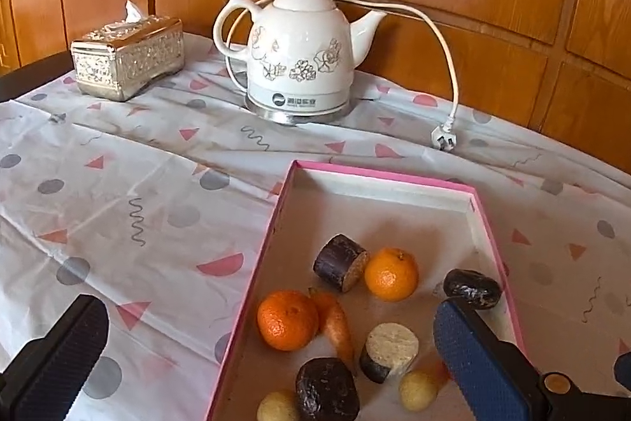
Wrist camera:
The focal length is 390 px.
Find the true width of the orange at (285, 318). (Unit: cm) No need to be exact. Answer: Best guess: 4 cm.
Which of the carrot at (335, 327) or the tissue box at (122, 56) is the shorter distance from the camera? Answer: The carrot is nearer the lens.
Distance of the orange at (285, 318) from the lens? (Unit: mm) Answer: It's 221 mm away.
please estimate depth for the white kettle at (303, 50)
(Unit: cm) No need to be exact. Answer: 46 cm, roughly.
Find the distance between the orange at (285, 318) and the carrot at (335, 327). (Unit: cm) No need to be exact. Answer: roughly 4 cm
